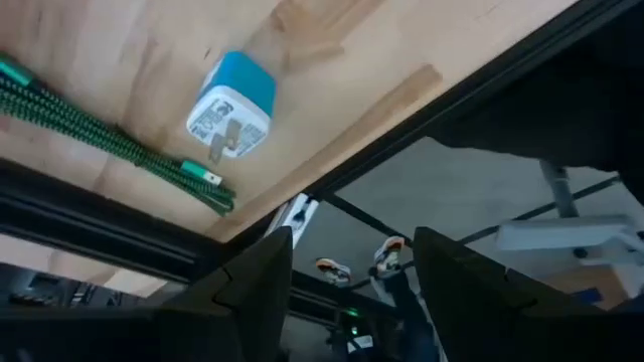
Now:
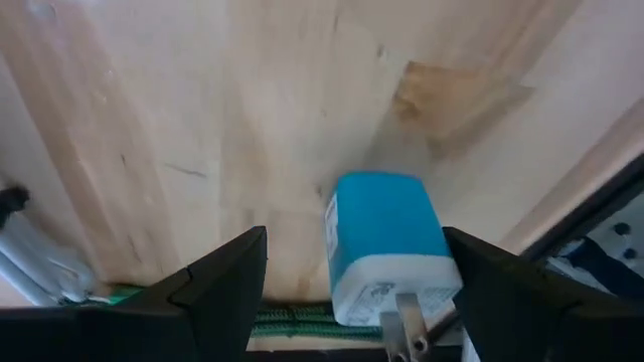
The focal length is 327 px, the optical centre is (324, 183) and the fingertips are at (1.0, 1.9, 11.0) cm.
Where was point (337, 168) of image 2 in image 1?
[225, 45]
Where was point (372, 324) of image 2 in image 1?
[206, 143]
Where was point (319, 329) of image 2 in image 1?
[162, 170]
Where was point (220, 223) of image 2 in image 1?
[126, 41]
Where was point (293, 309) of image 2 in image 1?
[146, 153]
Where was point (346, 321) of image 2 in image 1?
[192, 130]
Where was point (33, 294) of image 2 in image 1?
out of view
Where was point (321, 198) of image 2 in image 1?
[206, 60]
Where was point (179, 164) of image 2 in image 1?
out of view
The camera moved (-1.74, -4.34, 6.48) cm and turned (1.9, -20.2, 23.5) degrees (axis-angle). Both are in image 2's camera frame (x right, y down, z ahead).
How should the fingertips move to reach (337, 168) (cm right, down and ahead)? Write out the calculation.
Same point in image 1: (225, 45)
Lens distortion: small
With the camera's turn undone = (225, 45) rotated by (-1.9, 20.2, -23.5) degrees = (300, 90)
Shift in y = 90 − 168 = -78 px
Pixels from centre = 90 − 183 = -93 px
Depth = (focal length × move down − pixels from centre × move ahead) ÷ shift = (327 × (-4.34) − (-93) × 6.48) ÷ (-78) = (-1419.18 − (-602.64)) ÷ (-78) = -816.54 ÷ (-78) = 10.5 cm
Right of the camera = (x − centre x) × depth ÷ focal length = (337 − 324) × 10.5 ÷ 327 = 0.4 cm
Down from the camera = (y − centre y) × depth ÷ focal length = (168 − 183) × 10.5 ÷ 327 = -0.5 cm
From the fingertips = (right, down, depth) − fingertips = (0.4, -0.5, 10.5) − (1.0, 1.9, 11.0) = (-0.6, -2.4, -0.5) cm
If I closed now, would that point be between the fingertips? no
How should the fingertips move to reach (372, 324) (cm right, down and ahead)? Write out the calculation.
Same point in image 1: (206, 143)
Lens distortion: small
With the camera's turn undone = (206, 143) rotated by (-1.9, 20.2, -23.5) degrees = (320, 180)
Shift in y = 180 − 324 = -144 px
Pixels from centre = 180 − 183 = -3 px
Depth = (focal length × move down − pixels from centre × move ahead) ÷ shift = (327 × (-4.34) − (-3) × 6.48) ÷ (-144) = (-1419.18 − (-19.44)) ÷ (-144) = -1399.74 ÷ (-144) = 9.7 cm
Right of the camera = (x − centre x) × depth ÷ focal length = (372 − 324) × 9.7 ÷ 327 = 1.4 cm
Down from the camera = (y − centre y) × depth ÷ focal length = (324 − 183) × 9.7 ÷ 327 = 4.2 cm
From the fingertips = (right, down, depth) − fingertips = (1.4, 4.2, 9.7) − (1.0, 1.9, 11.0) = (0.4, 2.3, -1.3) cm
If I closed now, would that point be between the fingertips? maybe
